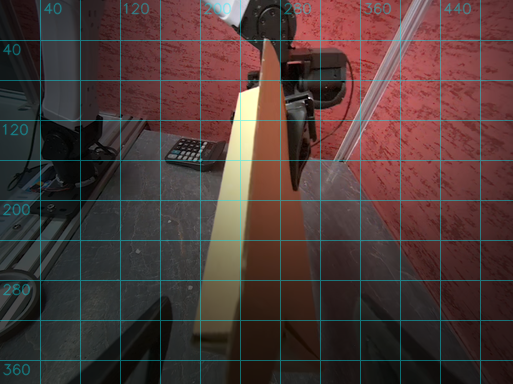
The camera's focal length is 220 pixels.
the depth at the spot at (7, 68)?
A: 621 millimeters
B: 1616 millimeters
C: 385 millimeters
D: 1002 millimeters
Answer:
A
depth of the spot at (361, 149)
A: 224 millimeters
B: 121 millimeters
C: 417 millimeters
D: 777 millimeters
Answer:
D
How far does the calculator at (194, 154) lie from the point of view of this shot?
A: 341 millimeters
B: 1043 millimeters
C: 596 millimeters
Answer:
C
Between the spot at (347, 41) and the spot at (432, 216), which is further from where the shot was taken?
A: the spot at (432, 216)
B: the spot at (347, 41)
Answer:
B
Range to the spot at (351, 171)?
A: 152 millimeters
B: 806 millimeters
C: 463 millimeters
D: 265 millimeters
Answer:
B
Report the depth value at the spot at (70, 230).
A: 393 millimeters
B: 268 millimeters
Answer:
A
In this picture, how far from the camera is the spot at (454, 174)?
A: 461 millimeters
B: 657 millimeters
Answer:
A
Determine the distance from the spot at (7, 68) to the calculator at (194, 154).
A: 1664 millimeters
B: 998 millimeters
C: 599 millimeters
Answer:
C
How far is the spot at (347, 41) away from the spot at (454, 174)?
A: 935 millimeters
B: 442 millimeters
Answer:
B
